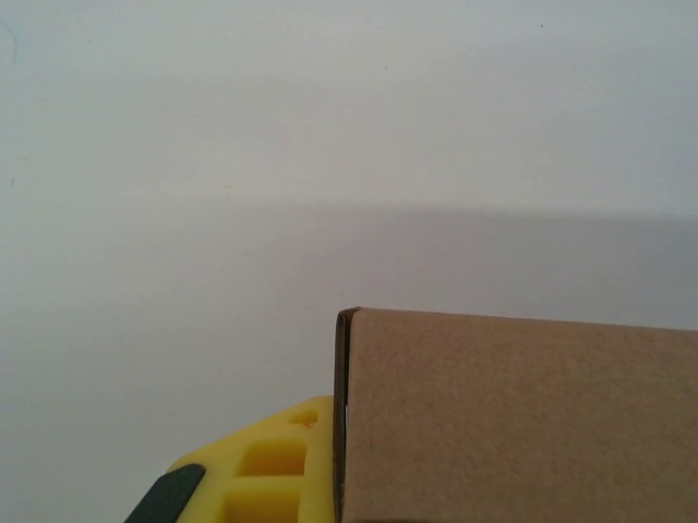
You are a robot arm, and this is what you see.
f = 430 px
- How far off is the point @ (513, 420) from whoever took this picture? Measure in millimetres.
- 68 mm
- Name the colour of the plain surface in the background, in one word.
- White
- In terms of distance to the camera, which is greater: point (308, 316) or point (324, 151)?
- Point (324, 151)
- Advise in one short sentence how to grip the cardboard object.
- Grip it gently on opposite sides so that the cardboard doesn't get crushed.
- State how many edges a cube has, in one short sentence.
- A cube has twelve edges.
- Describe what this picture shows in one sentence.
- A brown cardboard box fills the lower right of the view, with a yellow gripper finger with a dark tip partly visible beside it against a plain pale surface.
